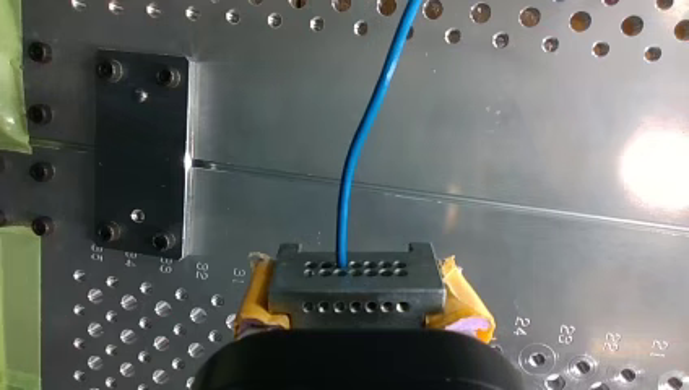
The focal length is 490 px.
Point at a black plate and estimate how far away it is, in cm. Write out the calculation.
Location: (140, 155)
Edge pixels: (136, 253), (143, 54)
Apparent size = sqrt((143 - 136)^2 + (253 - 54)^2) = 199 px
Actual size ≈ 9.8 cm
Distance = focal length * actual size / apparent size = 490 * 9.8 / 199 = 24.1 cm
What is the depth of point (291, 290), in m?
0.111
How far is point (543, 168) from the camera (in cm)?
21.5
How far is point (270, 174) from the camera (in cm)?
23.7
